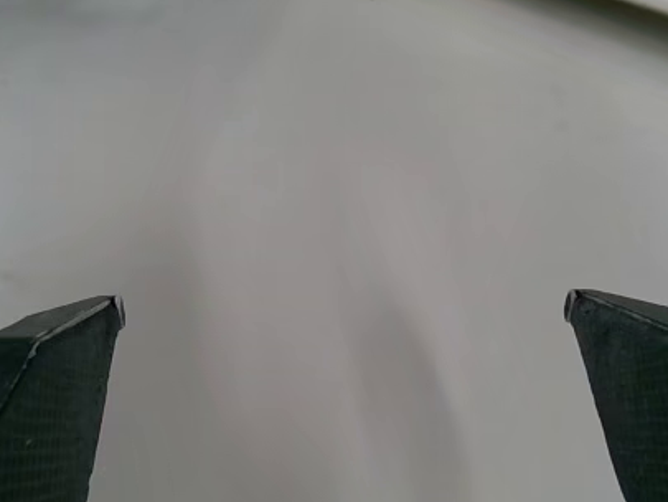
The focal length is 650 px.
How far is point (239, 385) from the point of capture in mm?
158

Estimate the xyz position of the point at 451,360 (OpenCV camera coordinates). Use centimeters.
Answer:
(3.0, 2.8, 16.5)

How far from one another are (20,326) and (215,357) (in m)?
0.08

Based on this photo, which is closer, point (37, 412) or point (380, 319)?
point (37, 412)

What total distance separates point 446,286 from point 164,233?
0.273 ft

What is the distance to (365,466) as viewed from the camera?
14.7 centimetres

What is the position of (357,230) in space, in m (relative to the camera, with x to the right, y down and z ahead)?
(0.007, -0.006, 0.196)

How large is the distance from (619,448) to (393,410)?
74 mm

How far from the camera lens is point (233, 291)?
17.8 centimetres

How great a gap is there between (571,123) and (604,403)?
17.2 centimetres

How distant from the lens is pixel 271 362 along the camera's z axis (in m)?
0.16

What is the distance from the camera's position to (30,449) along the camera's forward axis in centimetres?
6.7

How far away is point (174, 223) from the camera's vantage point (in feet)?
0.64

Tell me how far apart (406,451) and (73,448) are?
0.09 meters

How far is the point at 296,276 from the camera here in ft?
0.60

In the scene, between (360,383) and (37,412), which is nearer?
(37,412)

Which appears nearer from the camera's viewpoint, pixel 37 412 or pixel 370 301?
pixel 37 412

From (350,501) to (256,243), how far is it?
0.08 m

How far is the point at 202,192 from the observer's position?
0.20 m

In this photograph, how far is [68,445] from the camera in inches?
3.03

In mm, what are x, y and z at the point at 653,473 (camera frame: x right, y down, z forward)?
(39, 27, 77)
